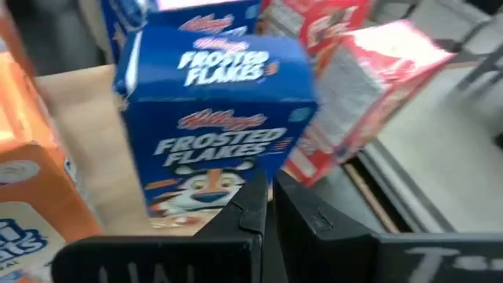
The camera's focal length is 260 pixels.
**I'd like the distance from the camera to the blue box at x=216, y=126. A rough figure will do.**
From the lens, the blue box at x=216, y=126 is about 10 cm away.

**Camera-to-point at x=235, y=49 range? A rough figure will do.**
The camera sees the point at x=235, y=49 at a depth of 11 cm.

**How much distance separates the camera from the point at x=108, y=194? A rough figure will do.**
The point at x=108, y=194 lies at roughly 18 cm from the camera.

**Quick one: depth of the point at x=414, y=54? A rough figure will do.**
The point at x=414, y=54 appears at a camera distance of 15 cm.

**For this image, determine the depth of the point at x=419, y=216. A rough figure will do.**
The point at x=419, y=216 appears at a camera distance of 26 cm.

**nearer the camera? the point at x=59, y=28 or the point at x=442, y=20**
Between the point at x=59, y=28 and the point at x=442, y=20, the one closer to the camera is the point at x=59, y=28.

